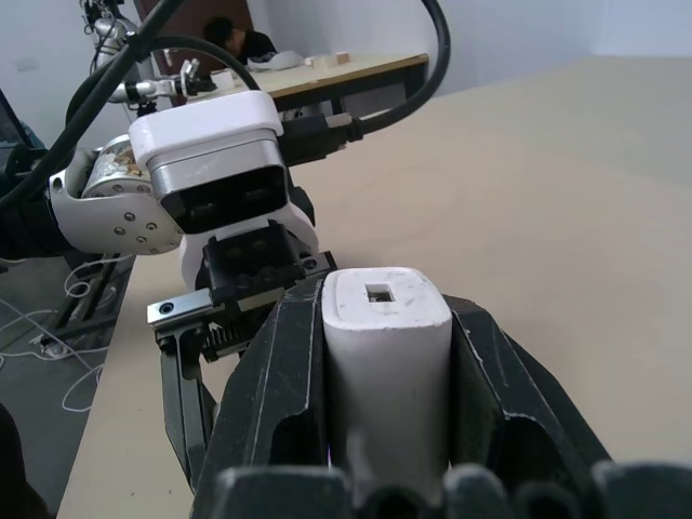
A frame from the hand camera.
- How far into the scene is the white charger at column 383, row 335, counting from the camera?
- Around 6.8 centimeters
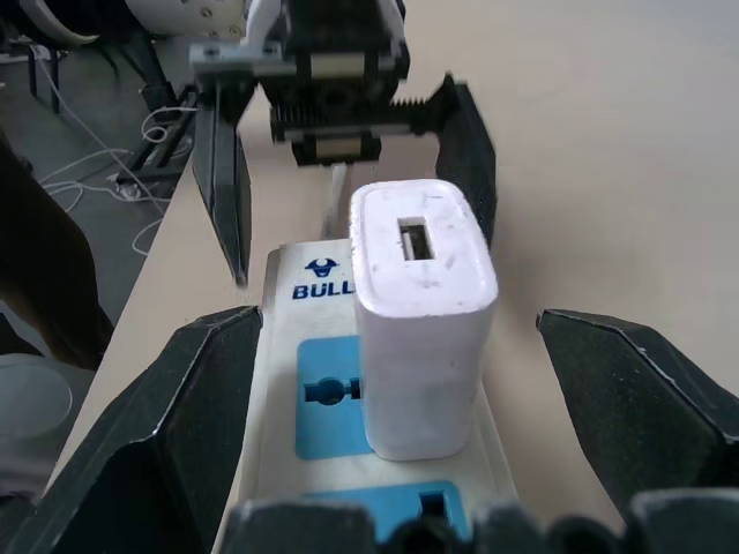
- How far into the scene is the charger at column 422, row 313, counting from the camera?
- Around 7.2 centimeters
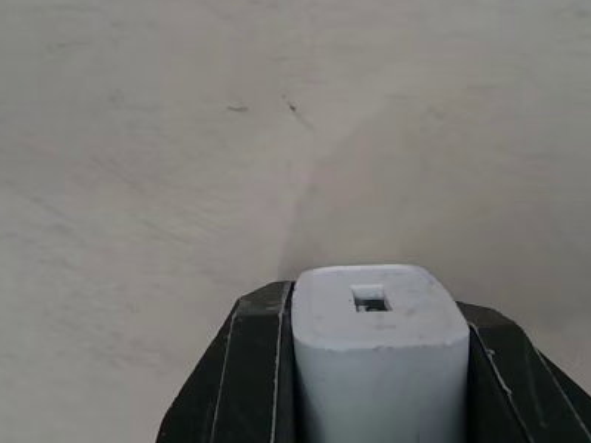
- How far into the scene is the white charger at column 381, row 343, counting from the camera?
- Around 6.9 centimeters
